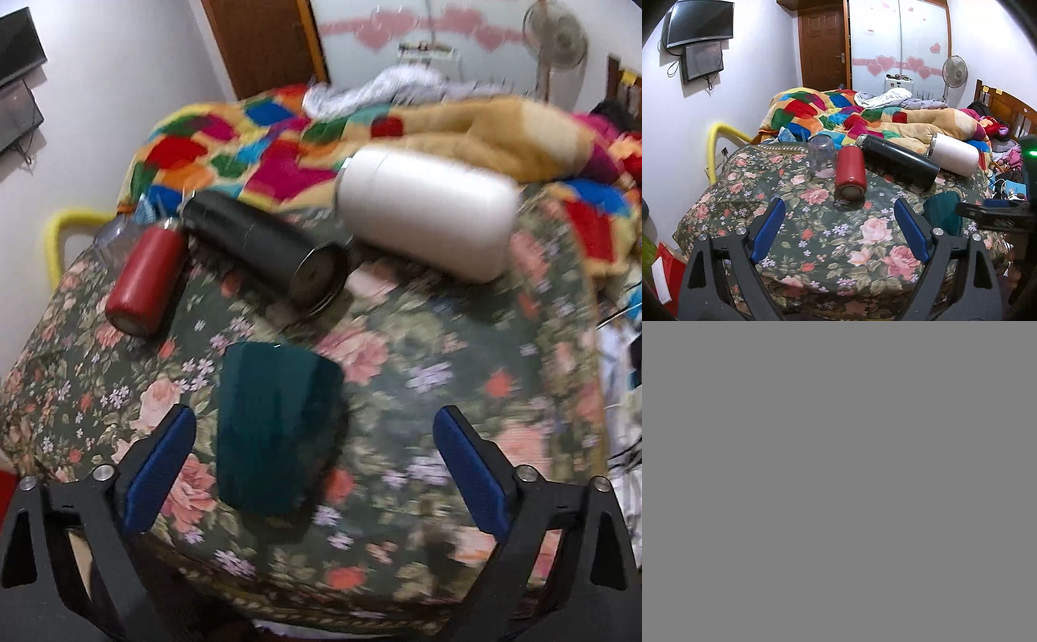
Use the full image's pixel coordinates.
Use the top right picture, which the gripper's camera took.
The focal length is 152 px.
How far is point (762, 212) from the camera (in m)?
0.32
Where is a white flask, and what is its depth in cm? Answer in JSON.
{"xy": [954, 154], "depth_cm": 28.2}
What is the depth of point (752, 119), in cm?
146.9
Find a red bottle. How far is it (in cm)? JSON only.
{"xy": [850, 170], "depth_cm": 27.9}
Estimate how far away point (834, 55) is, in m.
2.23
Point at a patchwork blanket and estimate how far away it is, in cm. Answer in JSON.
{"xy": [840, 111], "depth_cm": 90.9}
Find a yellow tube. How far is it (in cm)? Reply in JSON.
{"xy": [713, 148], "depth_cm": 89.0}
